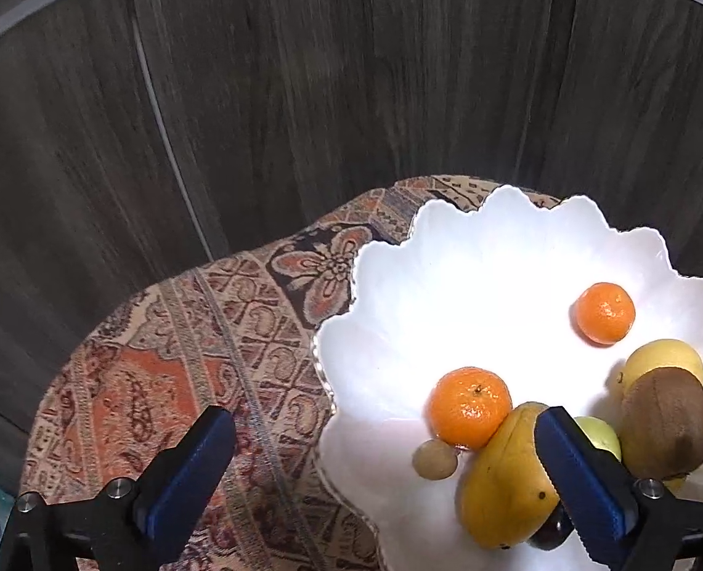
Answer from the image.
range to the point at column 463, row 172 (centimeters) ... 47
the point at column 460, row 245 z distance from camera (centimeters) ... 25
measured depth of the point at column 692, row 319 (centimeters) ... 19
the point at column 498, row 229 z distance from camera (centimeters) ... 26
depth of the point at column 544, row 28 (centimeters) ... 35
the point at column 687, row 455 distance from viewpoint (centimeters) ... 11
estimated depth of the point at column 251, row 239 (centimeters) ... 39
